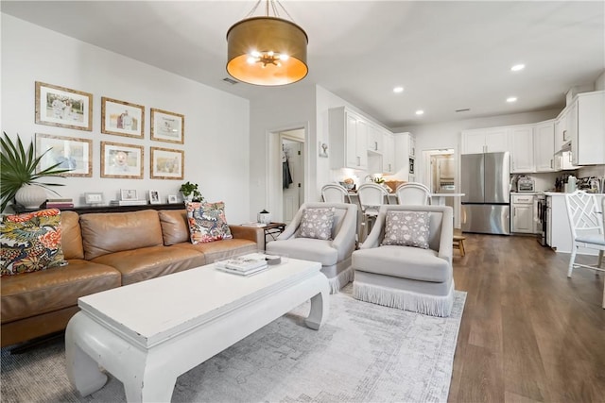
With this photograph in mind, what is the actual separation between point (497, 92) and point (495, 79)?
78 centimetres

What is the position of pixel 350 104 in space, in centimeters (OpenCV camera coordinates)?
(96, -196, 568)

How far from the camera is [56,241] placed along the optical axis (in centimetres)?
217

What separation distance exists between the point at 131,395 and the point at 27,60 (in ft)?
11.7

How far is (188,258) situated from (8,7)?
2.91 meters

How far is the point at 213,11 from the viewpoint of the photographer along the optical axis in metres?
2.70

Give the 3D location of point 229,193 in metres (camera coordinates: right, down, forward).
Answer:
(-1.30, -0.15, 5.00)

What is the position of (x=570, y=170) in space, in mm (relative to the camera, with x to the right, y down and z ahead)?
(5350, -623, 5645)

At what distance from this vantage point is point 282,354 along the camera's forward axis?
1.76 m

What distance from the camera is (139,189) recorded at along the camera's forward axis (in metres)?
3.78

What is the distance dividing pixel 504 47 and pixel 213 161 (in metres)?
4.32

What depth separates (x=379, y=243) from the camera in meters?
3.00

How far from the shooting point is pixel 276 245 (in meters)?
3.07

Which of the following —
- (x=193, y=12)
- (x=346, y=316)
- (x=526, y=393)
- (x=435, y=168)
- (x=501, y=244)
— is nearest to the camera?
(x=526, y=393)

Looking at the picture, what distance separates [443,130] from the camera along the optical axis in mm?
7336

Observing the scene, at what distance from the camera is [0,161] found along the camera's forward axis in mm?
2477

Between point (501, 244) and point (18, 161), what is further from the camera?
point (501, 244)

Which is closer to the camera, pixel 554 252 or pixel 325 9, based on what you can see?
pixel 325 9

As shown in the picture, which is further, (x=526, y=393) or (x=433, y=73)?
(x=433, y=73)

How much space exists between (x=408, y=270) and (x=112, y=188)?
11.6 ft

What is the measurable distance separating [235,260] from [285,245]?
42.4 inches

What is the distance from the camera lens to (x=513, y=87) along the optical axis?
4.80m

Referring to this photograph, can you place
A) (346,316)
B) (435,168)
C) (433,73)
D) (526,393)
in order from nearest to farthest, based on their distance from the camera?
(526,393), (346,316), (433,73), (435,168)
